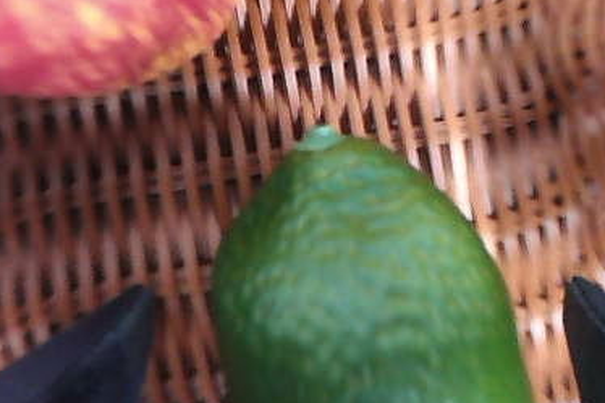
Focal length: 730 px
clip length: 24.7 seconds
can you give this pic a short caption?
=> green fruit in a wicker basket
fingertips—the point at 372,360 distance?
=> 0.016 m
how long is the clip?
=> 24.7 seconds
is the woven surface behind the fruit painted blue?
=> no, the woven surface is brown.
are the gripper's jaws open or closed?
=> open
